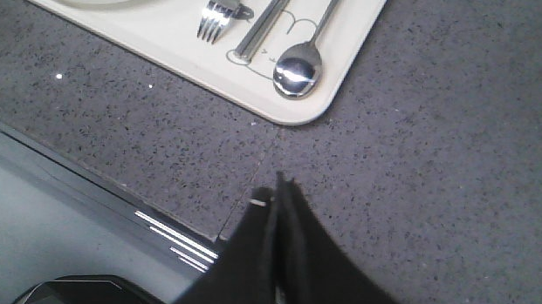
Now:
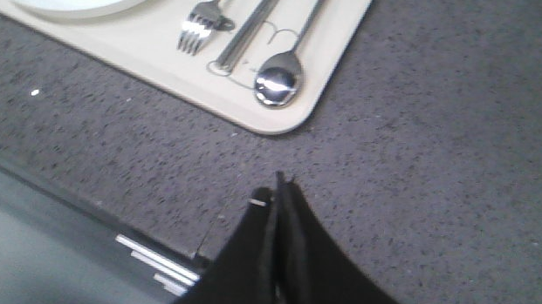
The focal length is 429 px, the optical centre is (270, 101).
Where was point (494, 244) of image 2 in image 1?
[510, 240]
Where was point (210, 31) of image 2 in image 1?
[229, 20]
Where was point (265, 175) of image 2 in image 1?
[284, 165]
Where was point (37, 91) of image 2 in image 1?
[61, 75]
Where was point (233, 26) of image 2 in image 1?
[252, 15]
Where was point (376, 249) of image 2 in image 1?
[393, 242]
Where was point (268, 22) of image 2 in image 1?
[287, 11]
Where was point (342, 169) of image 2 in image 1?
[360, 161]
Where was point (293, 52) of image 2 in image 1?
[312, 43]
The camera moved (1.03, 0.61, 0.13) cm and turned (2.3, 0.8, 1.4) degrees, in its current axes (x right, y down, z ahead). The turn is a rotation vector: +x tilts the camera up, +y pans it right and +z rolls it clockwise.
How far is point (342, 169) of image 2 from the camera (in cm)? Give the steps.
Same point in image 1: (360, 161)
Lens distortion: small
Without the rotation = (360, 161) rotated by (-2.3, -0.8, -1.4) degrees = (356, 176)
Disparity in x = 356 − 342 = 14 px
Pixels from centre = 356 − 270 = 86 px
Depth = (focal length × move right − pixels from centre × move ahead) / disparity = (429 × 1.03 − 86 × 0.13) / 14 = (441.87 − 11.18) / 14 = 430.69 / 14 = 30.8 cm
